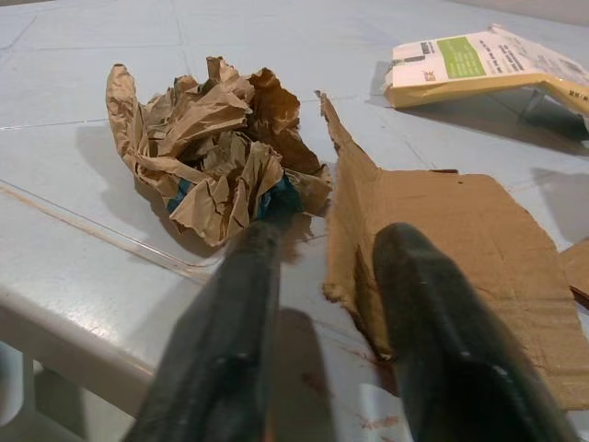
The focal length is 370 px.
From where the picture was taken, the crumpled paper at pixel column 207, row 146 is about 0.132 meters away.
The depth of pixel column 178, row 309 is 0.110 meters.
The distance between the lens and pixel column 209, row 258 is 0.126 meters.
Of the two, pixel column 416, row 262 and pixel column 99, row 203, the one nearest the camera is pixel column 416, row 262.
Between pixel column 233, row 192 and pixel column 444, row 80, the one more in the foreground is pixel column 233, row 192.
Measured from the camera, pixel column 552, row 295 is 0.118 meters away.
The crumpled paper at pixel column 207, row 146 and pixel column 209, row 258 sit about 0.039 meters from each other.
